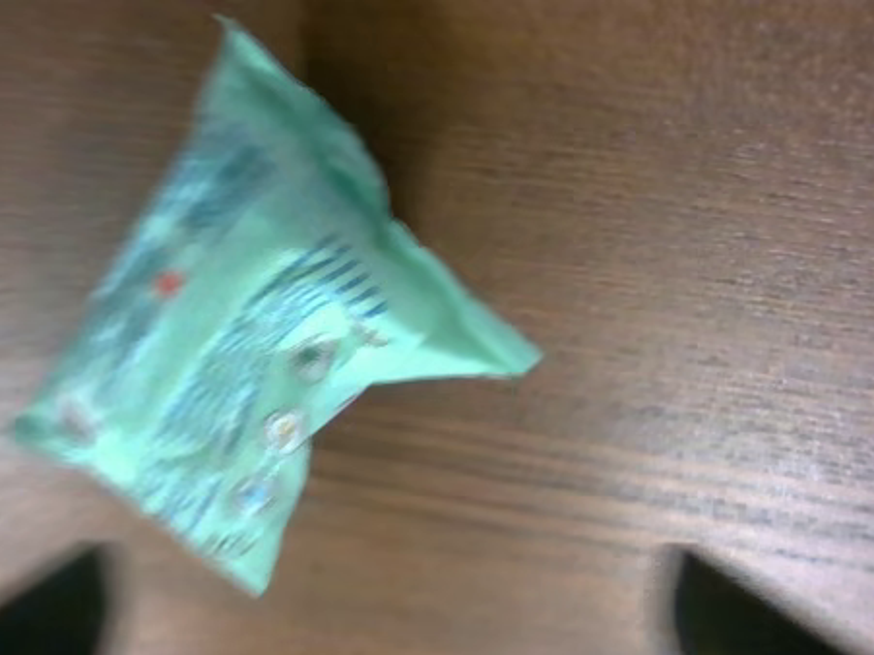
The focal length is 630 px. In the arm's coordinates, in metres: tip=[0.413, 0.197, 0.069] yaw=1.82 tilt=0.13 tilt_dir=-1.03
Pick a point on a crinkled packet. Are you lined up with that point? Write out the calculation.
Crinkled packet: pixel (260, 210)
Going straight down, the gripper lands at: (420, 350)
Error right in the picture ~ -0.024 m
Error up in the picture ~ 0.048 m
Picture right, in the arm's axes = (cos(yaw), sin(yaw)) = (cos(1.82), sin(1.82)) = (-0.247, 0.969)
Picture up, in the arm's axes = (-sin(yaw), cos(yaw)) = (-0.969, -0.247)
Move = error right * picture right + error up * picture up = -0.024 * (-0.247, 0.969) + 0.048 * (-0.969, -0.247) = (-0.041, -0.035) m
Goal = tip + move = (0.413, 0.197) + (-0.041, -0.035) = (0.372, 0.162) m
Distance to move = sqrt((-0.041)**2 + (-0.035)**2) = 0.054 m
Lined up (within 0.02 m)? 0.054 >= 0.02, so no
